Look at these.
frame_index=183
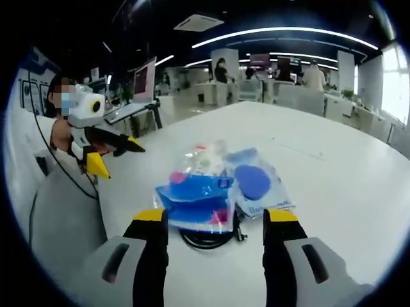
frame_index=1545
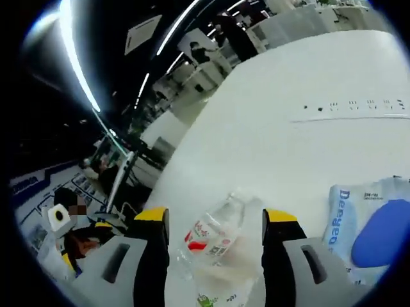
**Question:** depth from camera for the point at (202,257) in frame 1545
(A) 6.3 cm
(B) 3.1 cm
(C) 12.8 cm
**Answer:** C

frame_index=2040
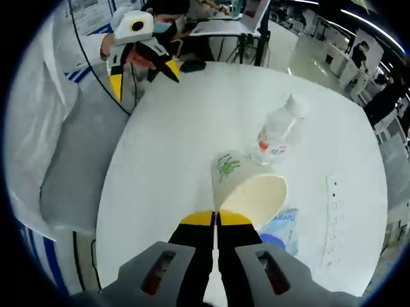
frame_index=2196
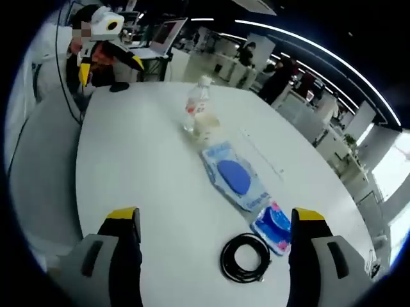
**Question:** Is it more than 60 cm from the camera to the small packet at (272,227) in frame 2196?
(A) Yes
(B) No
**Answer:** B

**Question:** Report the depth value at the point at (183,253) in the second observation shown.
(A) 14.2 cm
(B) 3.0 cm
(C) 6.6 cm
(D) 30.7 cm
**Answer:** A

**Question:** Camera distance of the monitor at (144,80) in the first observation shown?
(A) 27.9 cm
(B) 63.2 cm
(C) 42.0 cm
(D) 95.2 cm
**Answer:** B

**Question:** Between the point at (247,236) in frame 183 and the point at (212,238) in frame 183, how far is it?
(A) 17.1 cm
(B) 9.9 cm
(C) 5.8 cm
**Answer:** C

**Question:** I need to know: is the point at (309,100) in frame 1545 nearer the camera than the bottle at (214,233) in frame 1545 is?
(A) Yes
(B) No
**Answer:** B

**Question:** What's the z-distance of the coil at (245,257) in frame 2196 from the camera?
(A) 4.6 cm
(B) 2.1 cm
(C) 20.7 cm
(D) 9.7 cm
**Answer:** C

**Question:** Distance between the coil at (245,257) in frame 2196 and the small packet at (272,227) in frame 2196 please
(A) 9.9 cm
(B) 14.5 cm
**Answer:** A

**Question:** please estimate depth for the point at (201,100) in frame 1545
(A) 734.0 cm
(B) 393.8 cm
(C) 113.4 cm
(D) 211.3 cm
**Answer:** B

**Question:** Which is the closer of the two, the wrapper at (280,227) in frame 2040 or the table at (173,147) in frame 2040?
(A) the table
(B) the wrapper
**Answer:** B

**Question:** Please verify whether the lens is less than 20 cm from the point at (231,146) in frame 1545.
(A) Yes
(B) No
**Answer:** B

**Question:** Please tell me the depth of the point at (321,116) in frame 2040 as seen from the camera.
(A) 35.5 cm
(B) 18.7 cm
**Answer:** A

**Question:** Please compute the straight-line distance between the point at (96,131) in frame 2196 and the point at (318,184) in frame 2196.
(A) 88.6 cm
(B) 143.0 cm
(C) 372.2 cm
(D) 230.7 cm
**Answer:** A

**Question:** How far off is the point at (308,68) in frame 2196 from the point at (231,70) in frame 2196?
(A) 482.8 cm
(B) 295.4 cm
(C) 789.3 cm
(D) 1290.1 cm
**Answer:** B

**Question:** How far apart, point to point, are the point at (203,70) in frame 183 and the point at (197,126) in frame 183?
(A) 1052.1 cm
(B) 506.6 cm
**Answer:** B

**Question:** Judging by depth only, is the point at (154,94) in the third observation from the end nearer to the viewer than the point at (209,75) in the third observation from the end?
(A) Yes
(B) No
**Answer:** B

